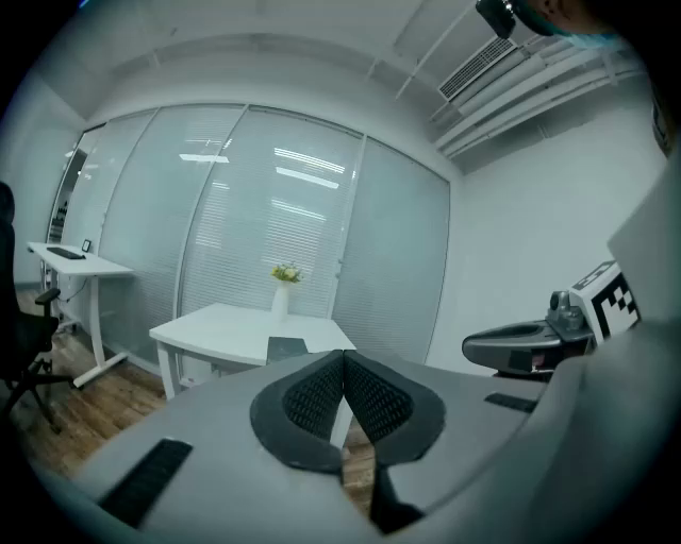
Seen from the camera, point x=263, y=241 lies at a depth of 96.3 centimeters.
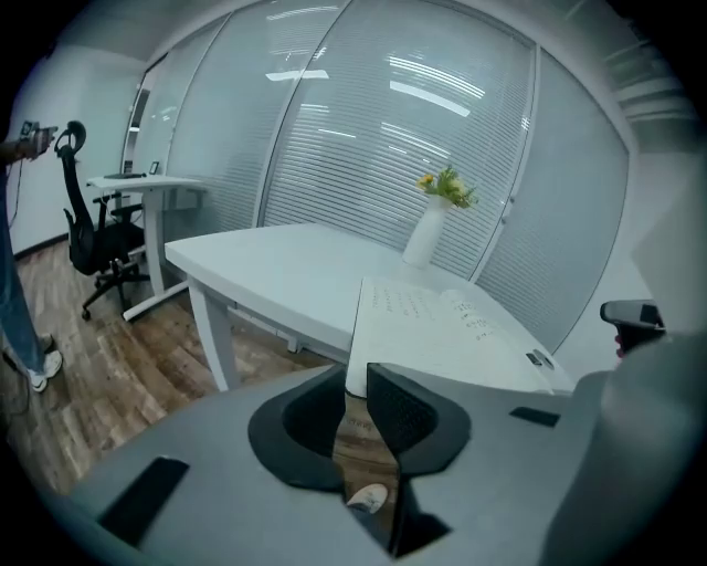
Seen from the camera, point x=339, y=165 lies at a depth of 59.0 centimeters.
